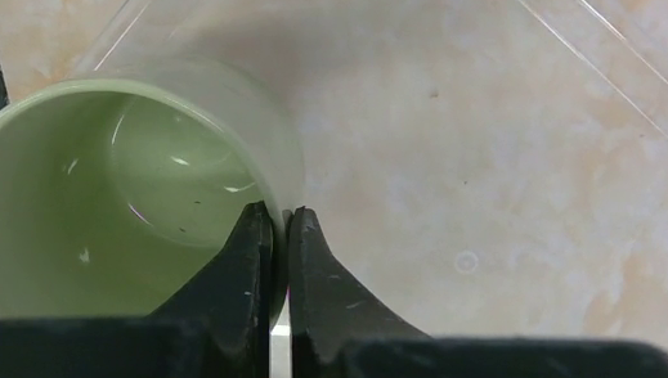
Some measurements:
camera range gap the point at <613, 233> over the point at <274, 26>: 1.5 inches
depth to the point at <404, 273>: 10.5 inches
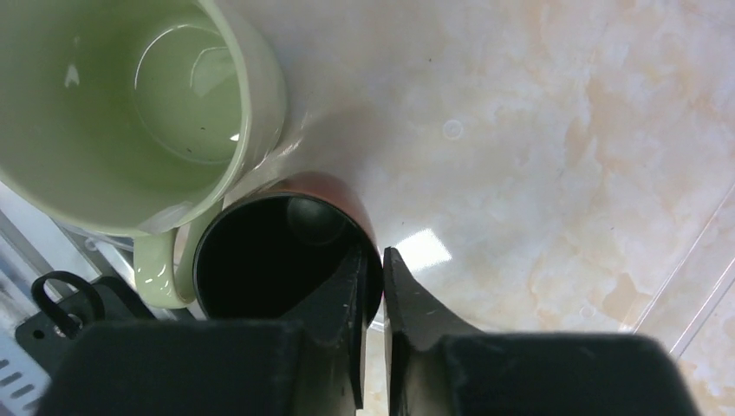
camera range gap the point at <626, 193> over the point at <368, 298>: 5.1 inches
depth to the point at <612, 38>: 7.7 inches
